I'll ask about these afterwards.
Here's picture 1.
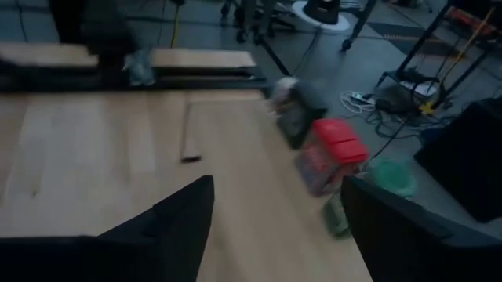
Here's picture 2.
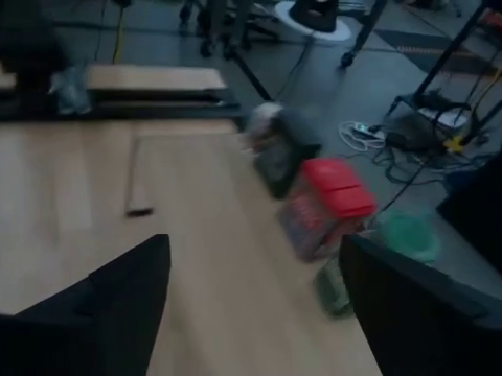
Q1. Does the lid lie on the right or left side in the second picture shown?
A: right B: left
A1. A

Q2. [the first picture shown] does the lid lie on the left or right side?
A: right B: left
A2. A

